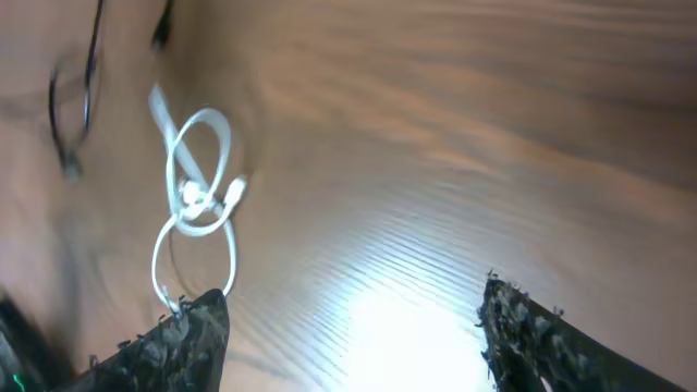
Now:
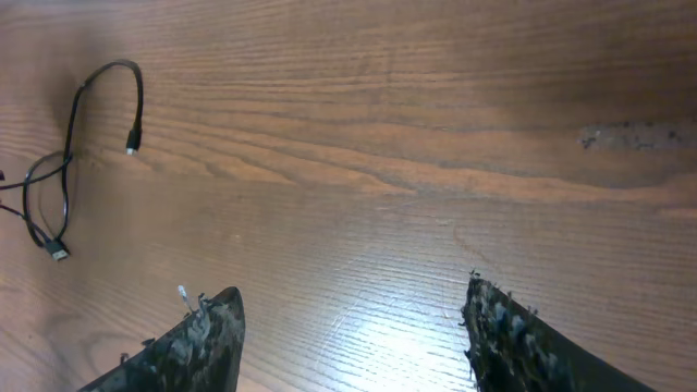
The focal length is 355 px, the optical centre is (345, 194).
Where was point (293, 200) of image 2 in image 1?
[334, 151]
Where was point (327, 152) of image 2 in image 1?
[390, 98]
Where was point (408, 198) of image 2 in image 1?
[489, 183]
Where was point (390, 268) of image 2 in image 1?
[441, 265]
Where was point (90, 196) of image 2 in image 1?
[113, 97]
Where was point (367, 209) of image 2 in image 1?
[428, 184]
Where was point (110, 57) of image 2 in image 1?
out of view
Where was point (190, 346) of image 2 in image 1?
on the gripper
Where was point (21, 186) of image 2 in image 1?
[49, 72]
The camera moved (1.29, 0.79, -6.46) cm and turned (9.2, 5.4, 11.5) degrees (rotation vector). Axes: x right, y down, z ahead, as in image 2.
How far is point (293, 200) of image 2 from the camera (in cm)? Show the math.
Match in image 1: (334, 151)
Lens distortion: small
With the camera's turn undone = (334, 151) rotated by (-9.2, -5.4, -11.5) degrees = (298, 214)
Parallax in y = 214 - 200 = 14 px
Pixels from centre = 214 - 194 = 20 px
Depth = (focal length · move down - pixels from centre · move ahead) / parallax = (355 · 0.79 - 20 · (-6.46)) / 14 = (280.45 - (-129.2)) / 14 = 409.65 / 14 = 29.3 cm
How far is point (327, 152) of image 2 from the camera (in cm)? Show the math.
Match in image 1: (390, 98)
Lens distortion: small
With the camera's turn undone = (390, 98) rotated by (-9.2, -5.4, -11.5) degrees = (342, 154)
Parallax in x = 342 - 327 = 15 px
Pixels from centre = 342 - 345 = -3 px
Depth = (focal length · move right - pixels from centre · move ahead) / parallax = (355 · 1.29 - (-3) · (-6.46)) / 15 = (457.95 - 19.38) / 15 = 438.57 / 15 = 29.2 cm
